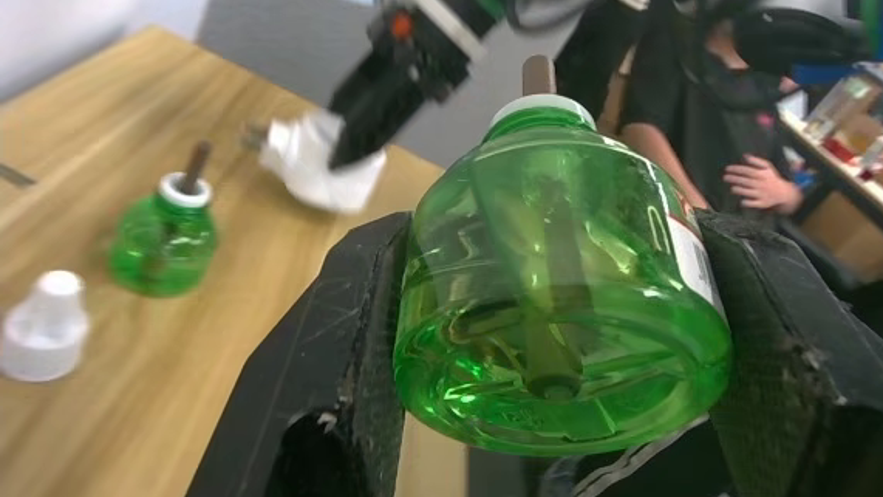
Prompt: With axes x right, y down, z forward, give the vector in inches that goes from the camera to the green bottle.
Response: [0.3, 0.7, 2.7]

